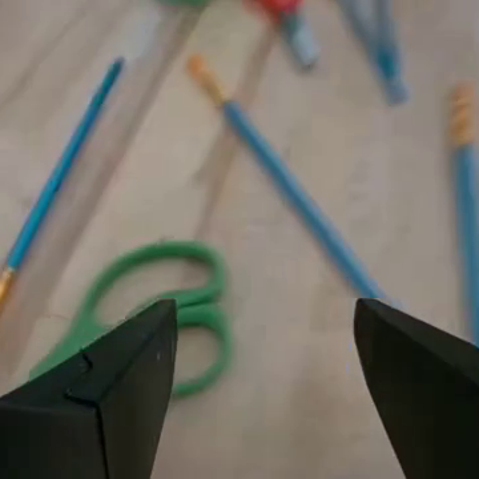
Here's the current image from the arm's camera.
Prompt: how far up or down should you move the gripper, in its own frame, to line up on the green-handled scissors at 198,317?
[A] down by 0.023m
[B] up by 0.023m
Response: A

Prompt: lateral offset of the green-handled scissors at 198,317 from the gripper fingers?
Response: left by 0.019m

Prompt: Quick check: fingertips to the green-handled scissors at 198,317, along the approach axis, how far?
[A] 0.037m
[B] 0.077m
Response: A

